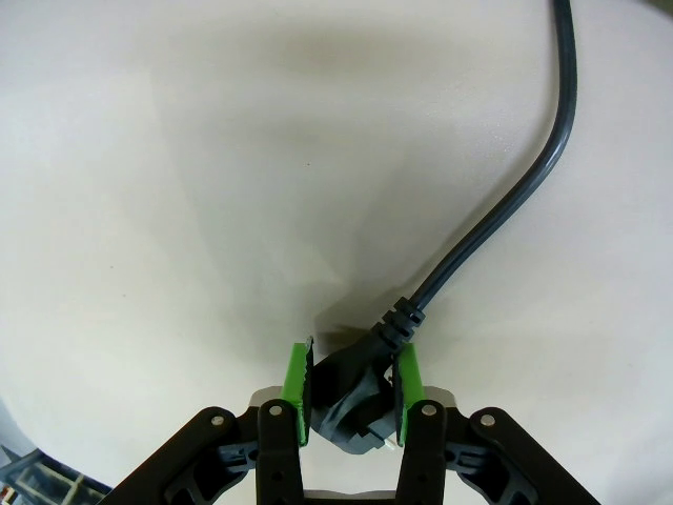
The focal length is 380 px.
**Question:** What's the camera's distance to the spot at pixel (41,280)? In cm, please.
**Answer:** Maybe 18.0 centimeters.

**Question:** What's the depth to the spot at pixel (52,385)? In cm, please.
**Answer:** About 22.3 centimeters from the camera.

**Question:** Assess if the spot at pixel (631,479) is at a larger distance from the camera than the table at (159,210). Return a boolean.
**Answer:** true

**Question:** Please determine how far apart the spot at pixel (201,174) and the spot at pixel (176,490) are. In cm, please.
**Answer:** I'd say 11.3 centimeters.

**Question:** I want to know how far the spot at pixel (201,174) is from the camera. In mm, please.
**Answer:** That's 142 millimeters.

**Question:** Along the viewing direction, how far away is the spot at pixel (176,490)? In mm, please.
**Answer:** Approximately 78 millimeters.

